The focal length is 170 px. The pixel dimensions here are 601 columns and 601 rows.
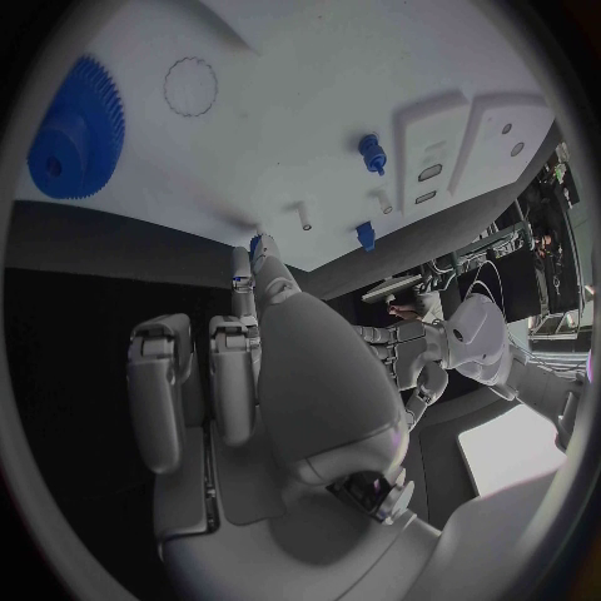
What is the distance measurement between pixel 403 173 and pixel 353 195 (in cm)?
4.7

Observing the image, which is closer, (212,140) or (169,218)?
(212,140)

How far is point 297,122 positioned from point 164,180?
0.078 meters

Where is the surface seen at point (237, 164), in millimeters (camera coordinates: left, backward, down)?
(34, -82, -63)

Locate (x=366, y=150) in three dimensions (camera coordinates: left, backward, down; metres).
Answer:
(-0.044, -0.084, -0.075)

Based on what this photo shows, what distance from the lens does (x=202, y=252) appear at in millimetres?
154

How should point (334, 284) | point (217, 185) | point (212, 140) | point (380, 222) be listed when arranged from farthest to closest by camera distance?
1. point (334, 284)
2. point (380, 222)
3. point (217, 185)
4. point (212, 140)

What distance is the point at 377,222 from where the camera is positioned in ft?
0.605

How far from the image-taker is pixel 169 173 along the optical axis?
0.223ft

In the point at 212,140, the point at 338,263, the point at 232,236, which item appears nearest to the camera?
the point at 212,140

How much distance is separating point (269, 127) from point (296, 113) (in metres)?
0.014

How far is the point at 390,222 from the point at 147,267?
11.35 inches

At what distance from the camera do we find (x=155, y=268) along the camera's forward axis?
0.142m

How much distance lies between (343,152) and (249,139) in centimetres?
5.9

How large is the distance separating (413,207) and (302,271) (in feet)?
0.623

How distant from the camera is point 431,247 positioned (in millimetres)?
340

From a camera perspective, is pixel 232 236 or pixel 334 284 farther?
pixel 334 284

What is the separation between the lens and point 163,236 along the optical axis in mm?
110

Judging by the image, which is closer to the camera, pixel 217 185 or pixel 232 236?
pixel 217 185

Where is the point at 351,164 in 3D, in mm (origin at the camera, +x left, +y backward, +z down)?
(-39, -101, -77)

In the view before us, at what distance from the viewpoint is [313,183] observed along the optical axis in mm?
112

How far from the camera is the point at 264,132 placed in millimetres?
69

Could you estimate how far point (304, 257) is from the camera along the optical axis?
23.4 cm
